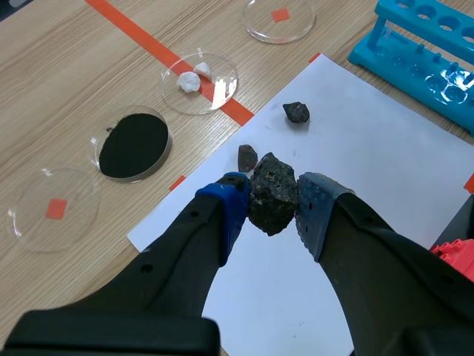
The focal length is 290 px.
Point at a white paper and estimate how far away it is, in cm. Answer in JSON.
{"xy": [274, 305], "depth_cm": 24.1}
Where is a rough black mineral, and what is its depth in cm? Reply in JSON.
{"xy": [274, 190], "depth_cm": 13.3}
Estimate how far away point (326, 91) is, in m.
0.316
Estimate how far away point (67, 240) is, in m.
0.276
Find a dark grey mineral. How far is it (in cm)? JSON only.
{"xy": [247, 159], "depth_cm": 27.8}
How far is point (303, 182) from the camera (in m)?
0.134
